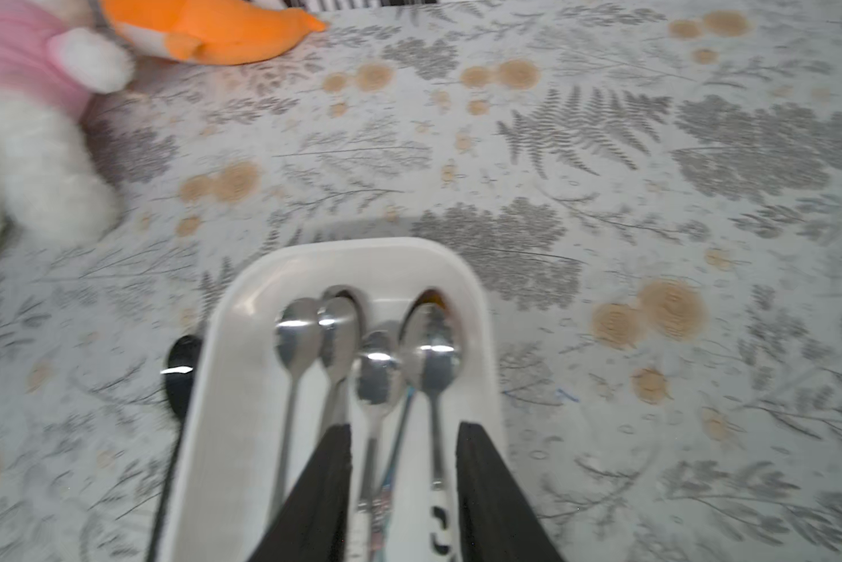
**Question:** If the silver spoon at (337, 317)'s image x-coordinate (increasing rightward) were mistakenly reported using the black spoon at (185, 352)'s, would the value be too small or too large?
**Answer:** too small

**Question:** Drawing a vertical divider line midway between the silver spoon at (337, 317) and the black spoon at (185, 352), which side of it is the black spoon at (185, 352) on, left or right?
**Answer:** left

